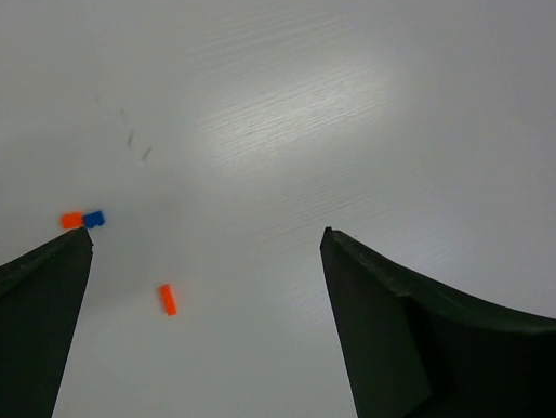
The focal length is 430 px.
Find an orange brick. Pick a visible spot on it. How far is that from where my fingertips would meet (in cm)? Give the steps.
Where the fingertips would meet: at (204, 238), depth ≈ 14.9 cm
Orange brick: at (167, 299), depth ≈ 35.4 cm
Forward = object depth − fingertip depth = 35.4 − 14.9 = 20.5 cm
Right of the fingertips ≈ -4.1 cm
Down from the fingertips ≈ 7.6 cm
Distance = √(forward² + right² + down²) = √(20.5² + (-4.1)² + 7.6²) = 22.2 cm
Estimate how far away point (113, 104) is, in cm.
33.6
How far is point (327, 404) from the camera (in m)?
0.387
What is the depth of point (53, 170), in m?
0.333
